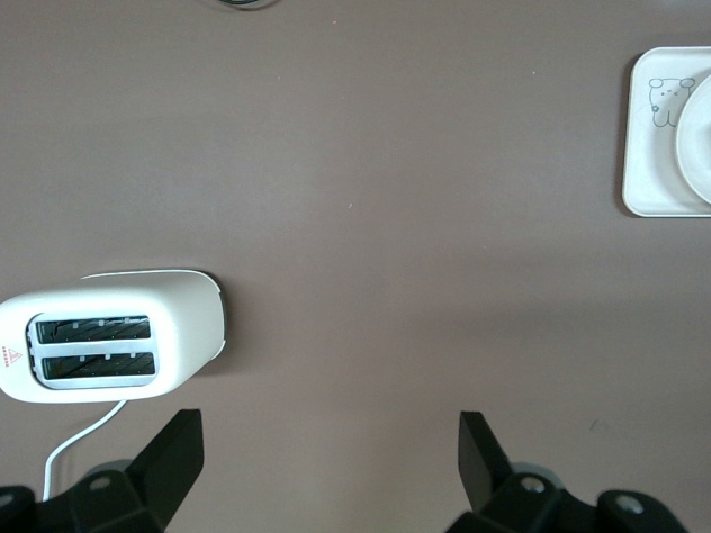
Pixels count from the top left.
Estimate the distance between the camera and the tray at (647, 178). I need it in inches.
23.4 inches
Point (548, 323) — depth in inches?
24.6 inches
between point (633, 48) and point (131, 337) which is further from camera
point (633, 48)
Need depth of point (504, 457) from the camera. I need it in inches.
4.6 inches
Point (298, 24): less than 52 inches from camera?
yep
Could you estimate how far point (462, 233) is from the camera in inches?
24.2 inches
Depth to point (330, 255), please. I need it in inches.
24.5 inches
